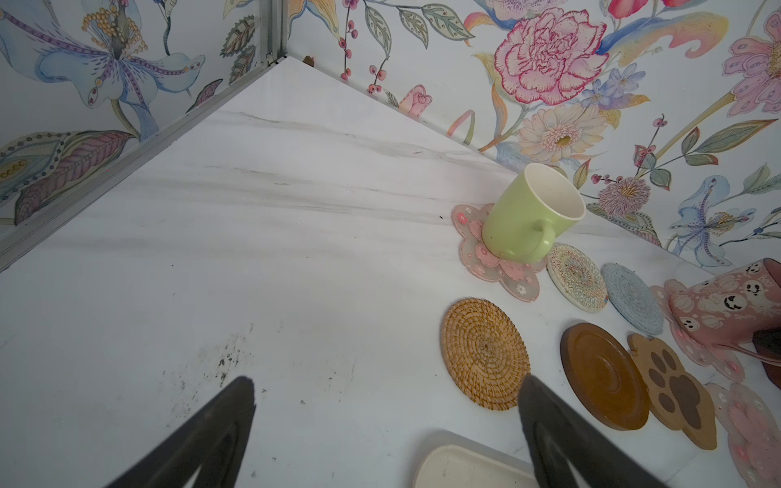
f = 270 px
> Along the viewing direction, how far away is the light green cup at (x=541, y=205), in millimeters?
293
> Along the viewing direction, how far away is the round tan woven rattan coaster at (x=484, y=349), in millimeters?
292
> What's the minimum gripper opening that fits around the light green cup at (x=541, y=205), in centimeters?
7.7
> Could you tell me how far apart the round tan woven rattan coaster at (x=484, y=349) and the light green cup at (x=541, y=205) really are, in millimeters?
156
